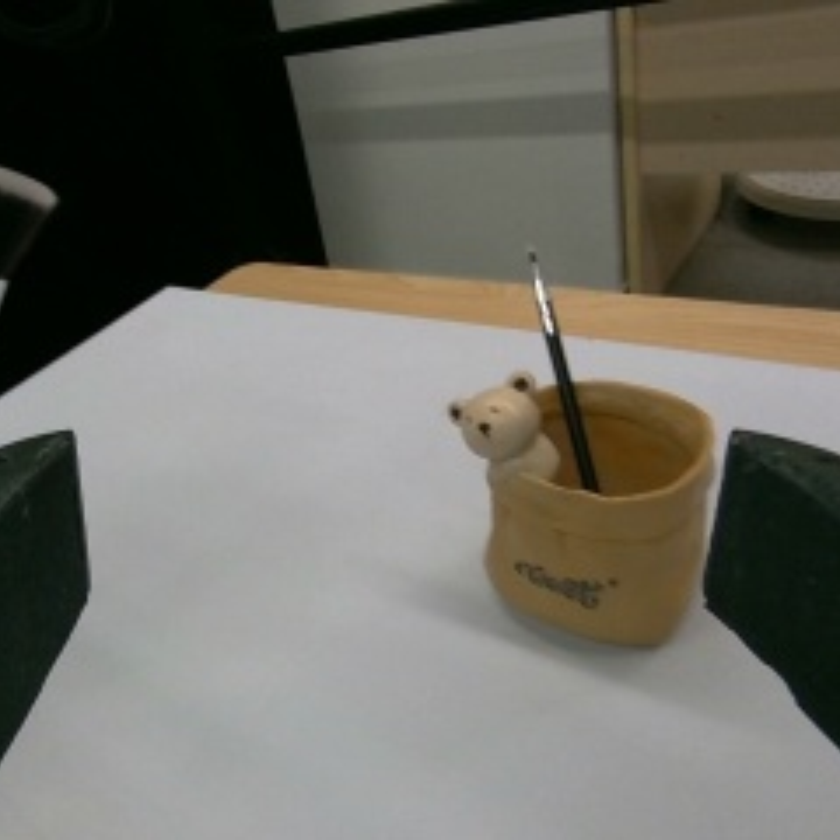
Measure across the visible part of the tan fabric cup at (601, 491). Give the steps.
Real size ≈ 9.7 cm
Edges: (583, 635), (615, 381)
Apparent size = √((615 − 583)² + (635 − 381)²) = 256 px
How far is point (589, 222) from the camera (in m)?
1.52
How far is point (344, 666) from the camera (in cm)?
30.9
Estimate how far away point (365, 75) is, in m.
1.62
